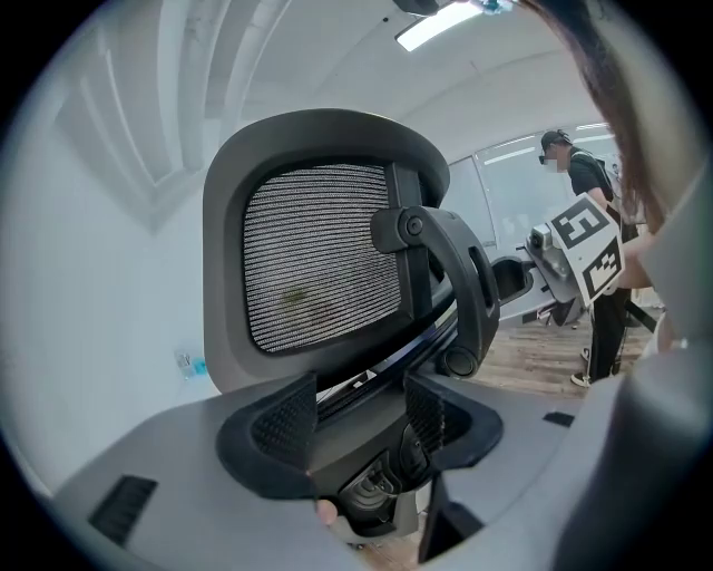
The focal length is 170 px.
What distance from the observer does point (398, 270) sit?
11.8 centimetres

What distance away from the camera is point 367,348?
0.349 feet

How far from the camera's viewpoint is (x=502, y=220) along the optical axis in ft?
5.690

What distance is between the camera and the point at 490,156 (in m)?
1.532

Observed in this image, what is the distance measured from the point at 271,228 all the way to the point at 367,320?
3.34 inches

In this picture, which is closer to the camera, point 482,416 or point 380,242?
point 482,416

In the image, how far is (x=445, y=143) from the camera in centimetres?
164.5

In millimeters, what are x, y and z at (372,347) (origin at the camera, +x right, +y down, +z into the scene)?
(10, 41, 108)

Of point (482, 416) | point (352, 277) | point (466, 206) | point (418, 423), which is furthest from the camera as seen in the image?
point (466, 206)

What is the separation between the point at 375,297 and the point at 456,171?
9.116ft

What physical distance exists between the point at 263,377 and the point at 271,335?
1.02 inches

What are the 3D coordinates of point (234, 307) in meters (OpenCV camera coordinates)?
(-0.069, 0.012, 0.082)

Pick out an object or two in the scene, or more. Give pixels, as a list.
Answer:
- mesh headrest (324,262)

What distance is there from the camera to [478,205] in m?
1.874

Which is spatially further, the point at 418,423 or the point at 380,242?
the point at 380,242

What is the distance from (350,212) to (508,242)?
2676 millimetres

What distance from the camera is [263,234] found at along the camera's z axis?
0.298 ft

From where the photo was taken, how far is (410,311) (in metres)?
0.120
